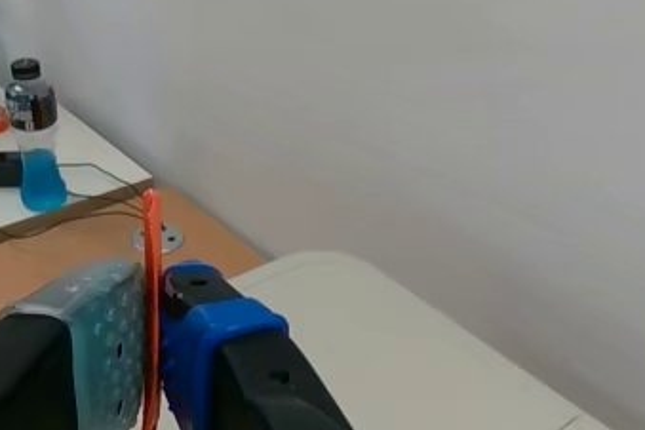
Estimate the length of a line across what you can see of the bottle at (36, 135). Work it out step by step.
Real span: about 22.7 cm
Endpoints: (24, 59), (48, 209)
Span in pixels = sqrt((48 - 24)^2 + (209 - 59)^2) = 152 px
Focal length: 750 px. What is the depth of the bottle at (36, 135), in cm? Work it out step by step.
Depth = focal length * real span / span in pixels = 750 * 22.7 / 152 = 112.0 cm
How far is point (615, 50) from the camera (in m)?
0.565
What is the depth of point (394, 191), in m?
0.811
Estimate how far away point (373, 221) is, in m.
0.854
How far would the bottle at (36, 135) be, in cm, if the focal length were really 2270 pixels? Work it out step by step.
Depth = focal length * real span / span in pixels = 2270 * 22.7 / 152 = 339.0 cm
